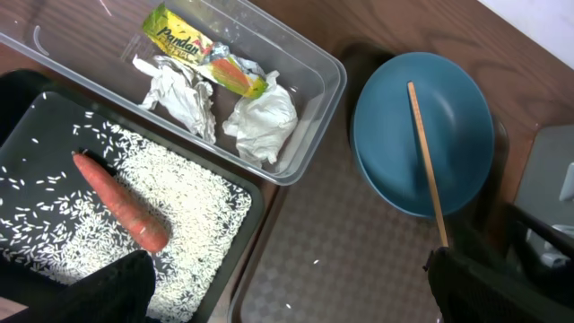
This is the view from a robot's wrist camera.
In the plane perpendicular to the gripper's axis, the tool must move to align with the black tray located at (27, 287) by 25.0 cm left and 15.7 cm down.
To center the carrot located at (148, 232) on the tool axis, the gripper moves 14.2 cm left and 12.1 cm down.
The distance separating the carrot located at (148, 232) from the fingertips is 24.6 cm.
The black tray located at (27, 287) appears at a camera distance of 27.6 cm.
